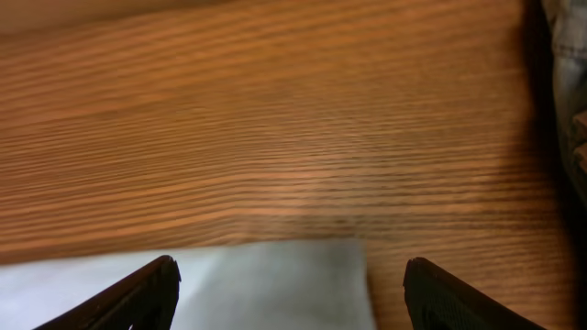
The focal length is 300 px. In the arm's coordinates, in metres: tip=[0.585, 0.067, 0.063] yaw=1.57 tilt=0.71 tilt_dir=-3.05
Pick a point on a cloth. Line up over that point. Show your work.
Cloth: pixel (284, 285)
Going straight down, the gripper lands at: (299, 263)
Offset right in the picture ≈ -0.008 m
Offset up in the picture ≈ -0.011 m
Picture right, in the arm's axes = (cos(yaw), sin(yaw)) = (cos(1.57), sin(1.57)) = (0.001, 1.000)
Picture up, in the arm's axes = (-sin(yaw), cos(yaw)) = (-1.000, 0.001)
Move = offset right × picture right + offset up × picture up = -0.008 × (0.001, 1.000) + (-0.011) × (-1.000, 0.001) = (0.011, -0.008) m
New position = tip + move = (0.585, 0.067) + (0.011, -0.008) = (0.596, 0.059) m
Length of the move = √(0.011² + (-0.008)²) = 0.014 m
Lined up to begin with (within 0.02 m)? 0.014 < 0.02, so yes
